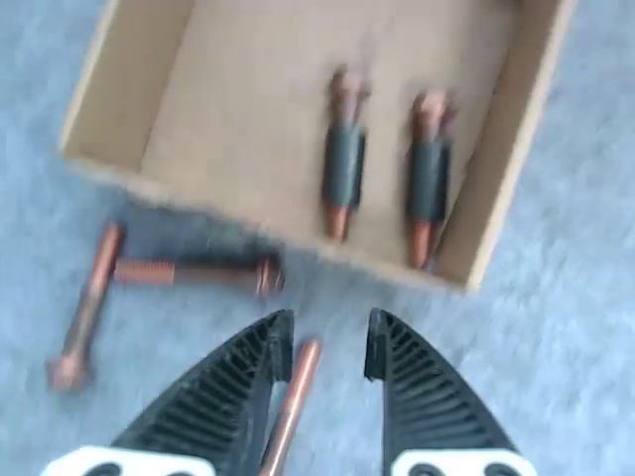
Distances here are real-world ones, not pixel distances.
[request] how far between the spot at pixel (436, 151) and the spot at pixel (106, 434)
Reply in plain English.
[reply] approx 195 millimeters
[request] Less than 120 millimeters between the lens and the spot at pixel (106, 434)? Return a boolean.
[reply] False
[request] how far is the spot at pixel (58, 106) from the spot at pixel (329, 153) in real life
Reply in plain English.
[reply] Approximately 131 millimeters.
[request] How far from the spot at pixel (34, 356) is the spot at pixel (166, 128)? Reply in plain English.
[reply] 122 millimeters
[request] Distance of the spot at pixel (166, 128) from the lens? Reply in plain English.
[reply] It's 205 millimeters away.
